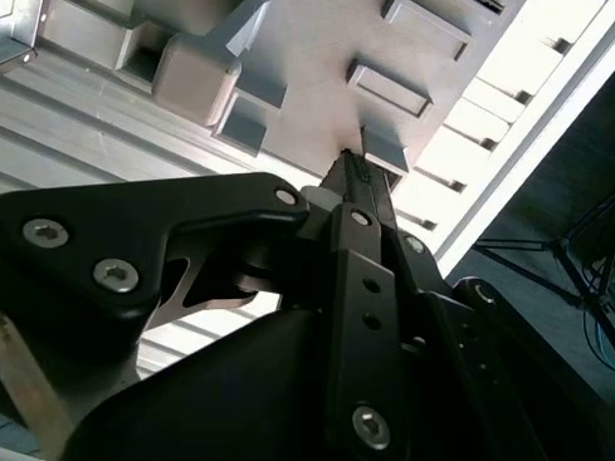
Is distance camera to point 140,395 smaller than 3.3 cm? No.
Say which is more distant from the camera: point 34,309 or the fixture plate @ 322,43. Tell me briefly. The fixture plate @ 322,43 is the more distant one.
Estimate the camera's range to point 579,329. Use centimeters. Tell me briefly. Its depth is about 151.8 cm.
